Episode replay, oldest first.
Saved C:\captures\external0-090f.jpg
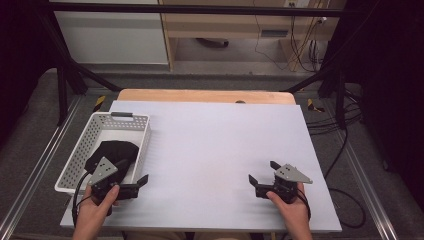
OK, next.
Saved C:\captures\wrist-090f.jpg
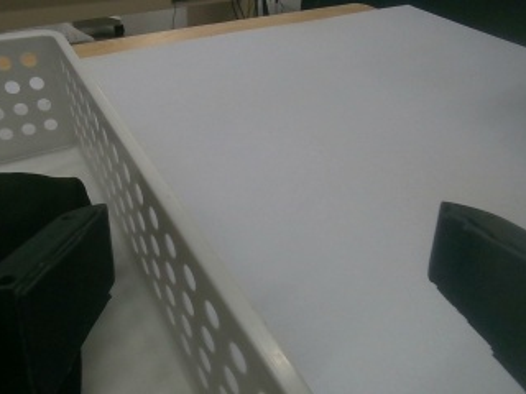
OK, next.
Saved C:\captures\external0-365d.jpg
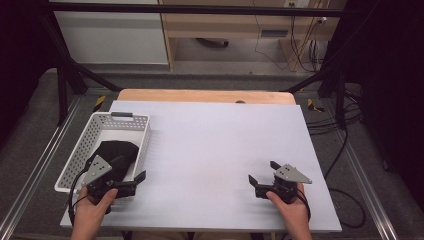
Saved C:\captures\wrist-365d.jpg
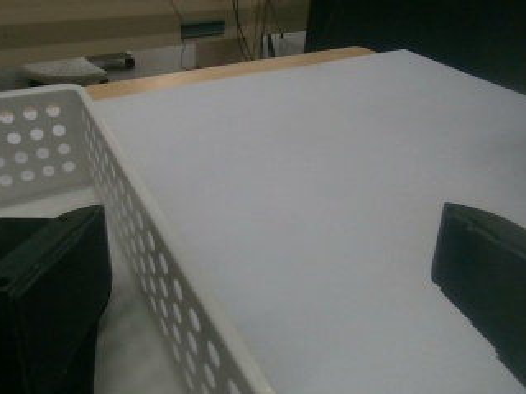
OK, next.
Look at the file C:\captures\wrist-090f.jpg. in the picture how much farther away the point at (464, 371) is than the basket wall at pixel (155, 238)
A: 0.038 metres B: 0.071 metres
A
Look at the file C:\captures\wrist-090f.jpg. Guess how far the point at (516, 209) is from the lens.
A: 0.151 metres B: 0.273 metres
B
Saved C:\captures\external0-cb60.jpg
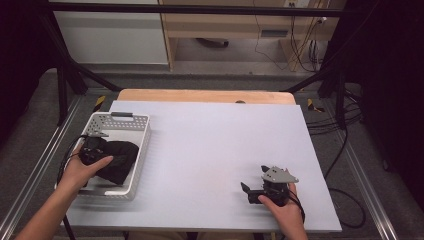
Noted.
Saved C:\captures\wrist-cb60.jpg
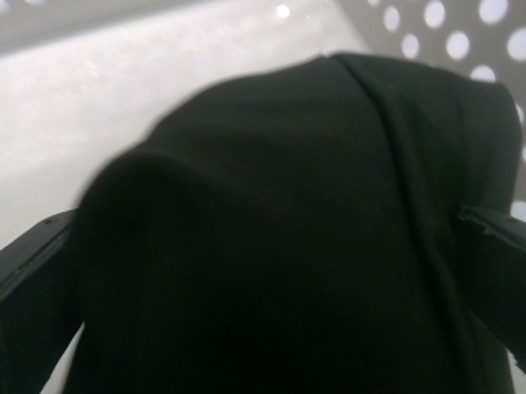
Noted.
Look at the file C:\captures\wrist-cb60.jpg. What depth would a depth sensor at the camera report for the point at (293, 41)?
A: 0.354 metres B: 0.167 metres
B
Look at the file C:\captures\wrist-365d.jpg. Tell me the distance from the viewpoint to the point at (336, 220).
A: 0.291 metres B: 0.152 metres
A
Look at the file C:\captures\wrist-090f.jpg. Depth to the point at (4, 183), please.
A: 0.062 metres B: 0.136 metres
B
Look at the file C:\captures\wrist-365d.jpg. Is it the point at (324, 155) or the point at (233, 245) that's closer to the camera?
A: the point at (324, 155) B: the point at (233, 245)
B
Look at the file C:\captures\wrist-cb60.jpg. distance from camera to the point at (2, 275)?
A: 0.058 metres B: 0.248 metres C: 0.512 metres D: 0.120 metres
A
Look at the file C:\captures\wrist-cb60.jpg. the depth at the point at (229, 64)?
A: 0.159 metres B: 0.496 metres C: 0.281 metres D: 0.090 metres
A
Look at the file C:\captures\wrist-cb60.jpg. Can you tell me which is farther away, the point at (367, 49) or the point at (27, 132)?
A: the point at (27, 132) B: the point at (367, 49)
B
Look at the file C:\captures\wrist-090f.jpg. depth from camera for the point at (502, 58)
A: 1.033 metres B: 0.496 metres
B
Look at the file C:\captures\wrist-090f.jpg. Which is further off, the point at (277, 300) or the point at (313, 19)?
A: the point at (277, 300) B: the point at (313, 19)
B
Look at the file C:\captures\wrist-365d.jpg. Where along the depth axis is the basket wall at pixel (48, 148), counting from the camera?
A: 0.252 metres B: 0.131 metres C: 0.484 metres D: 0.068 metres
A
